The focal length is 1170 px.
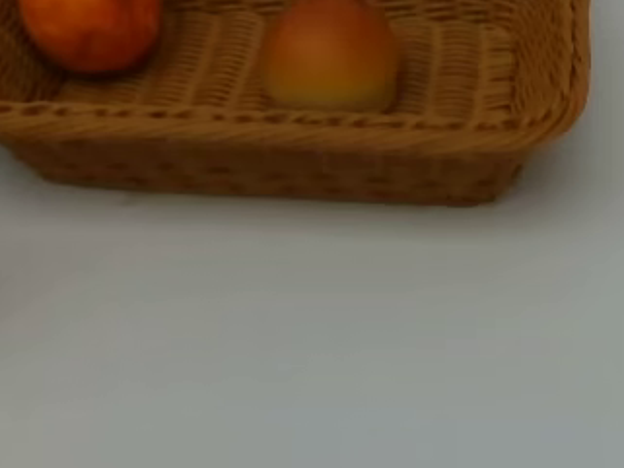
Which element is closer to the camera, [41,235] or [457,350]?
[457,350]

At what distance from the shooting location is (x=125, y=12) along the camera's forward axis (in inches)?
23.42

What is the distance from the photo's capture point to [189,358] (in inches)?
19.38

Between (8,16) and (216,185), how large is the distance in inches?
5.41

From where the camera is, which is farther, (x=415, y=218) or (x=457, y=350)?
(x=415, y=218)

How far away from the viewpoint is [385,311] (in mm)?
500

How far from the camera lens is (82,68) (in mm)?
611

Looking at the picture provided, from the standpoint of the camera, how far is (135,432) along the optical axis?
0.47 meters

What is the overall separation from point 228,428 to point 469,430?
0.10m

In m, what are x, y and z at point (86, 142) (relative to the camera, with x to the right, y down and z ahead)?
(-0.097, -0.039, 0.525)

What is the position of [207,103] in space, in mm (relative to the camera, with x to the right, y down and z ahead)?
(-53, -65, 604)

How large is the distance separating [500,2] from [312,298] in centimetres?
21.2

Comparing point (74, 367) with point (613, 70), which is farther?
point (613, 70)

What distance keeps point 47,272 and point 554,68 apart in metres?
0.24

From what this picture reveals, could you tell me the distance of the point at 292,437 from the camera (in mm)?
456

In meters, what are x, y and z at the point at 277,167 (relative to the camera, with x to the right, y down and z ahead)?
(-0.015, -0.029, 0.524)

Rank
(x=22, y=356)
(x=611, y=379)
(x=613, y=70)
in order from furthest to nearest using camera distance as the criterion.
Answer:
(x=613, y=70)
(x=22, y=356)
(x=611, y=379)

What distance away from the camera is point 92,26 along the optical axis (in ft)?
1.93

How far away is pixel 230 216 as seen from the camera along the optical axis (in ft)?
1.82

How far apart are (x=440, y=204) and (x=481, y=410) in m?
0.12

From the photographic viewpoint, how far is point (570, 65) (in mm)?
508

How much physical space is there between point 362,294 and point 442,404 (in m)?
0.07

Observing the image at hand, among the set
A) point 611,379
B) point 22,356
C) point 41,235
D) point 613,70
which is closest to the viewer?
point 611,379
